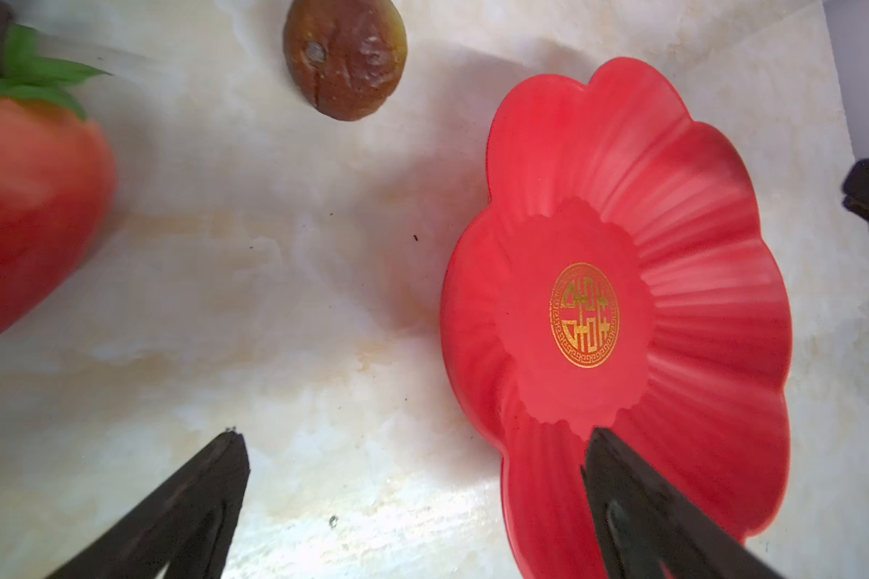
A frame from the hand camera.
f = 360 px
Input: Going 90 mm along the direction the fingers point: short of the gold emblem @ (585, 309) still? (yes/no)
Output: Yes.
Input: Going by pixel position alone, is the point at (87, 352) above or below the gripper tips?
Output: Above.
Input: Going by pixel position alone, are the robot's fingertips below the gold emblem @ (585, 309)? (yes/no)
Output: Yes.
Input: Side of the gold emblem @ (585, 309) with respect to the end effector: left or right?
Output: Right.
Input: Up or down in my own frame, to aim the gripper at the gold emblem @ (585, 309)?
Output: Down.
